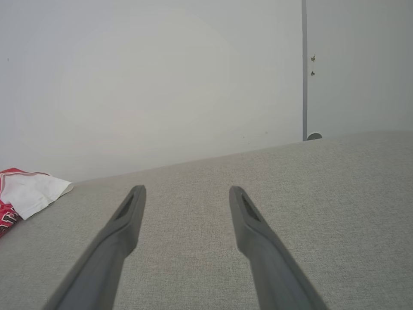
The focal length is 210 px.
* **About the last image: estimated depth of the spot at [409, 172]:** 313 mm
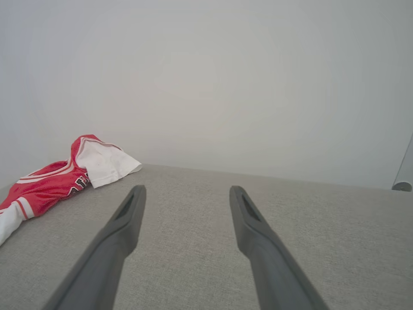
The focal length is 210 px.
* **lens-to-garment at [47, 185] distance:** 371 mm
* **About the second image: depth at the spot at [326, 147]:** 578 mm
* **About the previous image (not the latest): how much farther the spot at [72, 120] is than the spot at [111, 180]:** 141 mm
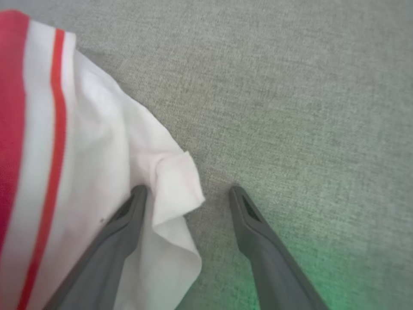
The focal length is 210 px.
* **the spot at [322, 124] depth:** 116 mm
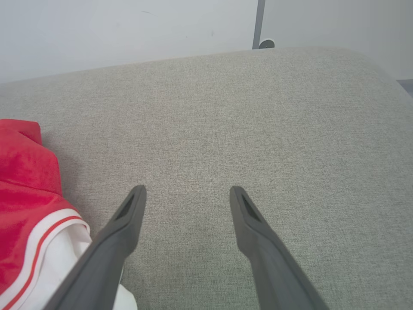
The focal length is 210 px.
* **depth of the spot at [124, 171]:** 223 mm
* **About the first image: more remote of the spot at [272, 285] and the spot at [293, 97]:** the spot at [293, 97]
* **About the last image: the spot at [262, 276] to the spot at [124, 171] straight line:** 185 mm
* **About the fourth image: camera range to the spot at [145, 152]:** 238 mm
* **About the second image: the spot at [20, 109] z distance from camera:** 807 mm
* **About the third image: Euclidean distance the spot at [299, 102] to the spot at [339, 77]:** 30 mm
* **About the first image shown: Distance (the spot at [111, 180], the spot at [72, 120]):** 288 mm
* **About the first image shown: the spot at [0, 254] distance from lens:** 315 mm
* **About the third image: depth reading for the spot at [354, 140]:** 114 mm
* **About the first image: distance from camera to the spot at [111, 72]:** 557 mm
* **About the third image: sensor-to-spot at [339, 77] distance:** 126 mm
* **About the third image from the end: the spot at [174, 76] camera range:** 596 mm
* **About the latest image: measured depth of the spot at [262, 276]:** 74 mm
